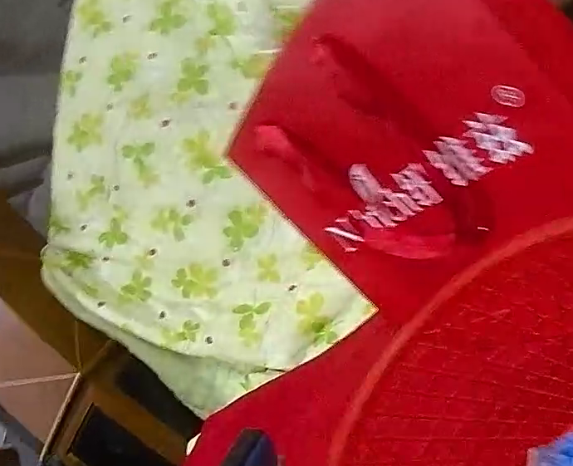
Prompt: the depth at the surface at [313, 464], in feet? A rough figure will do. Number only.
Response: 2

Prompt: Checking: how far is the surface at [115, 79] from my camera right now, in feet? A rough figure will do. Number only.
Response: 4

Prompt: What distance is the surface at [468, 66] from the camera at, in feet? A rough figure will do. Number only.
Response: 1

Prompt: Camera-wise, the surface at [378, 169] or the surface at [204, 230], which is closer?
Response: surface at [378, 169]

